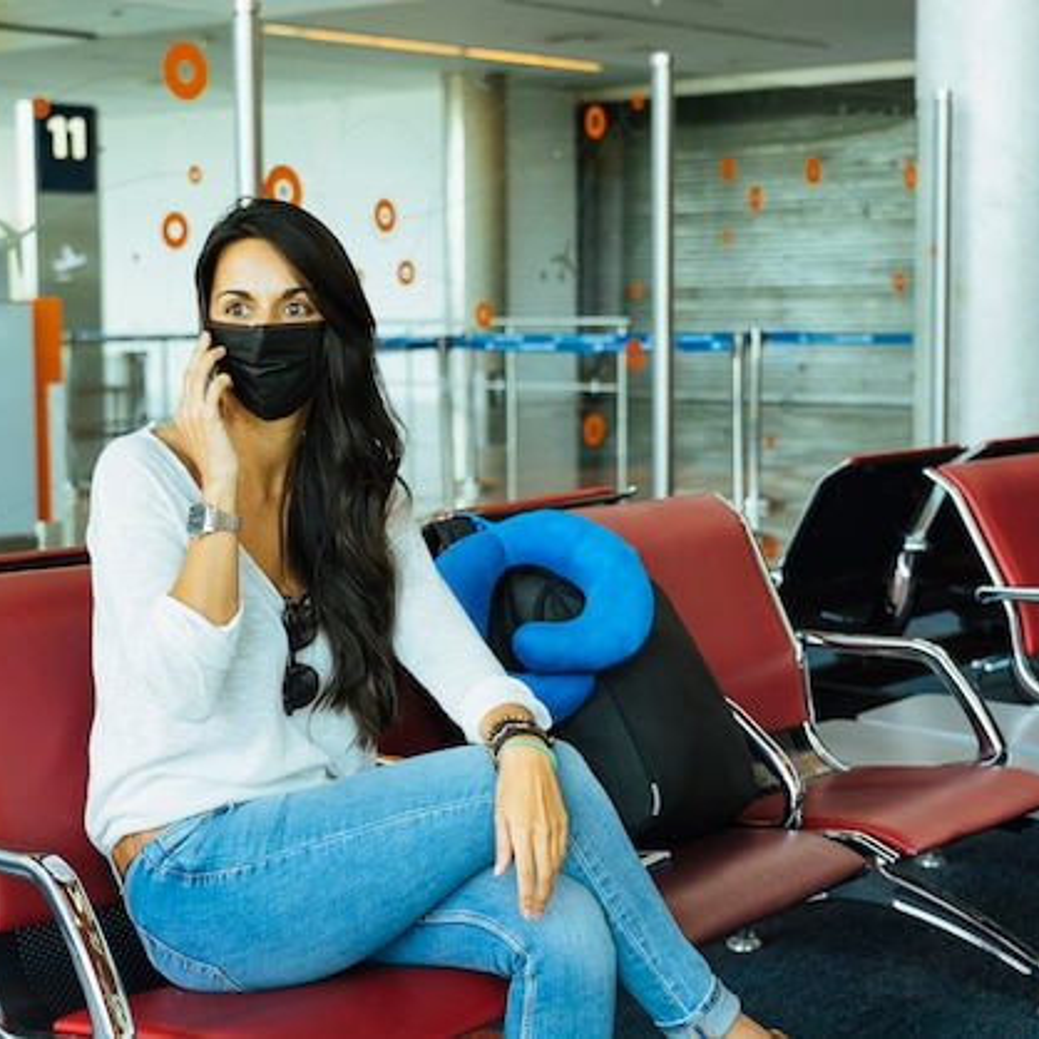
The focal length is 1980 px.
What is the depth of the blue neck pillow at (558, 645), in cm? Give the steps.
Edge pixels: (451, 517), (594, 687)
Real size ≈ 31.2 cm
Size in the image = √((594 − 451)² + (687 − 517)²) = 222 px
Distance from the camera = focal length × real size / size in the image = 1980 × 31.2 / 222 = 278.3 cm
